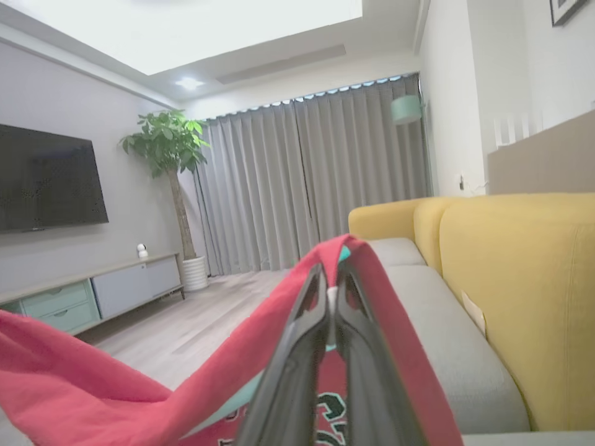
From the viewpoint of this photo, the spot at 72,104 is 2.8 meters away.
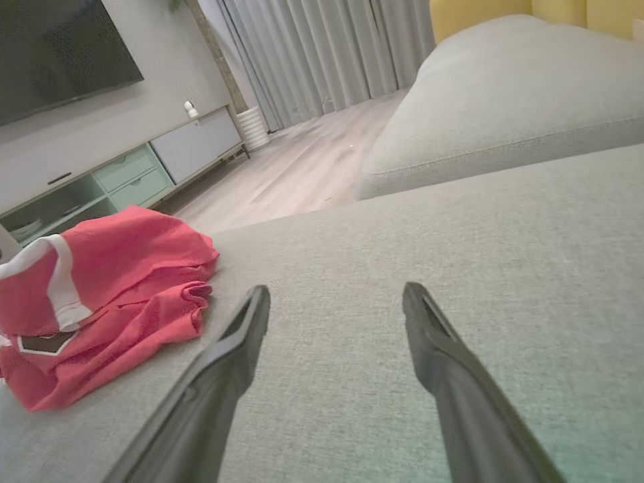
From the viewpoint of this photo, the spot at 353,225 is 0.3 meters away.
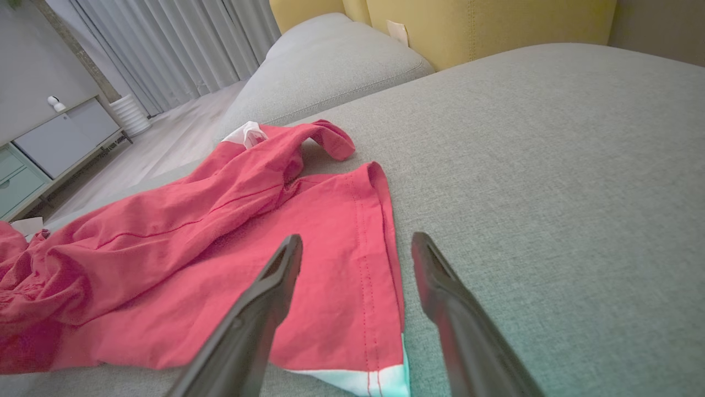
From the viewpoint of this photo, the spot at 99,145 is 2.3 meters away.
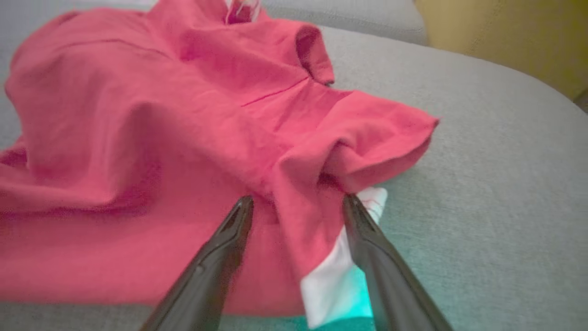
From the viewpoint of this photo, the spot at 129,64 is 0.1 meters away.
